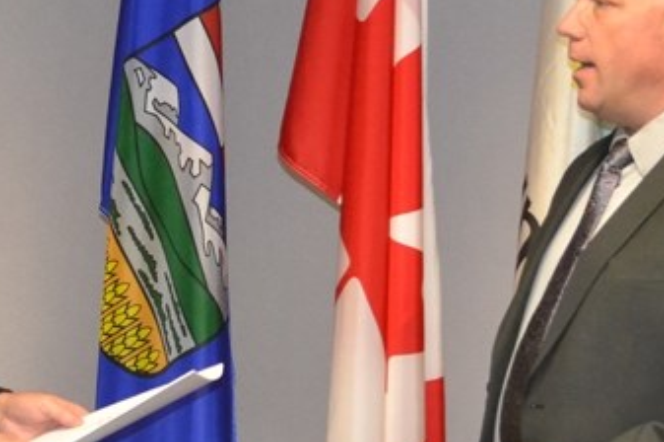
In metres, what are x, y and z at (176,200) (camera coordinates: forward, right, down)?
(3.43, -0.30, -0.04)

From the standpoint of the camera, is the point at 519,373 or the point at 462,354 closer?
the point at 519,373

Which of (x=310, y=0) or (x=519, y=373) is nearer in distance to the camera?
(x=519, y=373)

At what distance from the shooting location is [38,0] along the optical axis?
3801mm

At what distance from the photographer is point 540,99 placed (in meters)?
3.37

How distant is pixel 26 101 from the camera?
3778 mm

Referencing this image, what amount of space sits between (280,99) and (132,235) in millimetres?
858

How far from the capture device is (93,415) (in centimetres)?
251

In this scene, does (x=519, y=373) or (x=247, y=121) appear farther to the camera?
(x=247, y=121)

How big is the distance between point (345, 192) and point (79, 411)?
1042mm

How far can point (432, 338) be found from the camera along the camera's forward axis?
348 centimetres

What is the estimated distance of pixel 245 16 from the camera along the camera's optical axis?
166 inches

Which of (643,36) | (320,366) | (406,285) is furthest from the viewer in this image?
(320,366)

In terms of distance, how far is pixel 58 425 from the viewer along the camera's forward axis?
256 cm

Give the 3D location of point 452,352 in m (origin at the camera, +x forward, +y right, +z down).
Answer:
(3.94, 0.26, 0.29)

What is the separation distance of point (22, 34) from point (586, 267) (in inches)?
68.6

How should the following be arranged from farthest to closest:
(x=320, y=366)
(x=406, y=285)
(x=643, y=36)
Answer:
(x=320, y=366) → (x=406, y=285) → (x=643, y=36)

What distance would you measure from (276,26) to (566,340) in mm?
1920

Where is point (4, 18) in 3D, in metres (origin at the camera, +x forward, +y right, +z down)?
(3.72, -0.69, -0.42)

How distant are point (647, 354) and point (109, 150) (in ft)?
4.66

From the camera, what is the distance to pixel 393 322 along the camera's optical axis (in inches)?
135

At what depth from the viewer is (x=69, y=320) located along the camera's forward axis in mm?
3922

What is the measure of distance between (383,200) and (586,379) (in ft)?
3.65
